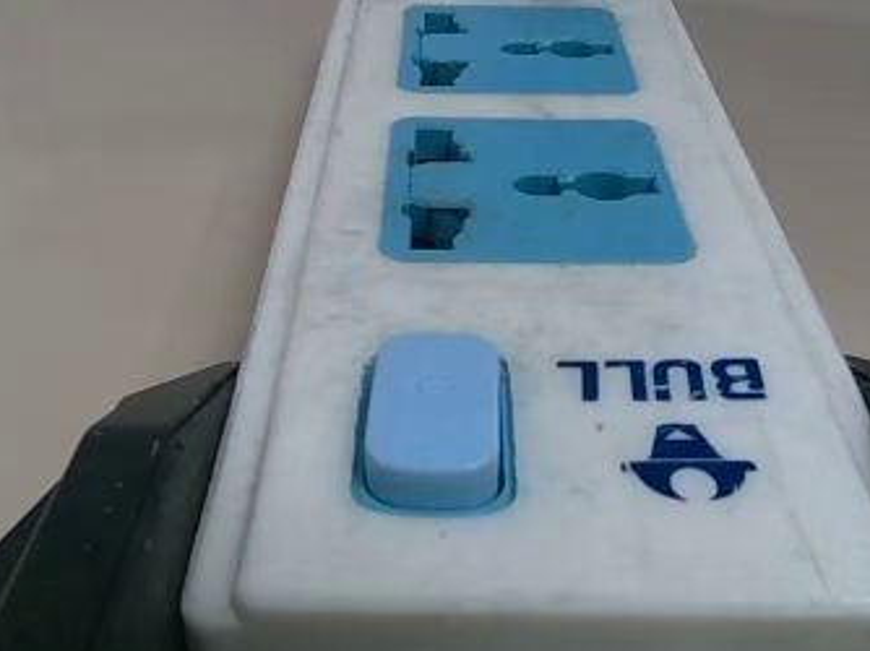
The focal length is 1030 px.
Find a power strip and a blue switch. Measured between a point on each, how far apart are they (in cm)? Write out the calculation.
Power strip: pixel (558, 542), depth: about 7.6 cm
Blue switch: pixel (431, 446), depth: about 7.9 cm
Gap in the image plane: about 1.2 cm
Depth gap = 7.9 - 7.6 = 0.3 cm
Distance = sqrt(gap in the image plane^2 + depth gap^2) = sqrt(1.2^2 + 0.3^2) = 1.2 cm
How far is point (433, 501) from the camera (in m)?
0.078
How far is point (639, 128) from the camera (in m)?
0.130
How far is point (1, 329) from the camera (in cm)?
16.1
